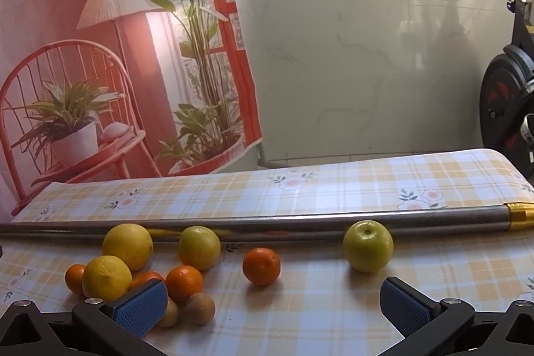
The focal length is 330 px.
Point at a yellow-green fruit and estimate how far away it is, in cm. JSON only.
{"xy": [199, 246], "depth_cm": 31.9}
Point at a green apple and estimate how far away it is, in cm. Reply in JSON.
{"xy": [368, 251], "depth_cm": 27.7}
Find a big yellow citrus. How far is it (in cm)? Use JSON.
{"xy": [128, 245], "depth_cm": 32.9}
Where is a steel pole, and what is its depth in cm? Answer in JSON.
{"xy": [244, 224], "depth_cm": 35.1}
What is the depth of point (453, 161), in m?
0.434
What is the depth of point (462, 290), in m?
0.253
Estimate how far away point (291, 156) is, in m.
1.494
